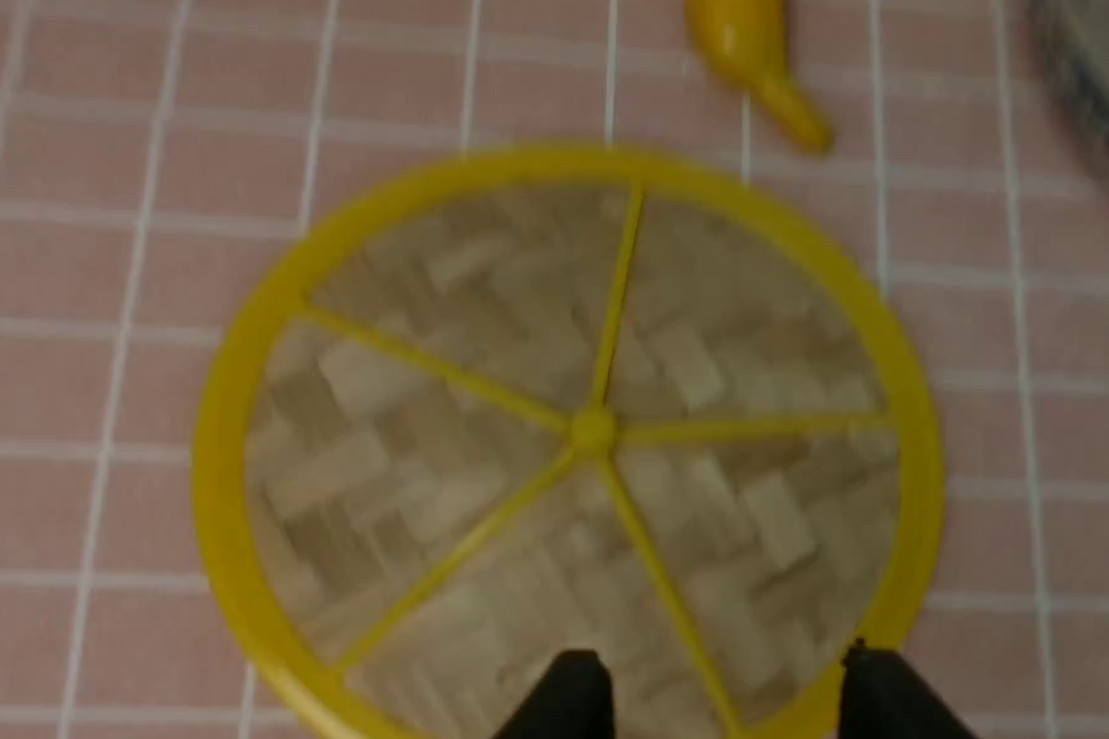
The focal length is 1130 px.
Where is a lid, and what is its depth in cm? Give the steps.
Position in the image: (461, 486)
Opposite edges: (195, 432), (941, 522)
Apparent span = sqrt((941 - 195)^2 + (522 - 432)^2) = 751 px
Actual span ≈ 20.9 cm
Depth = focal length * actual span / apparent span = 1130 * 20.9 / 751 = 31.4 cm
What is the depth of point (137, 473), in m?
0.315
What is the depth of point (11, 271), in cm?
32.4
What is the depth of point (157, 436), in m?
0.319
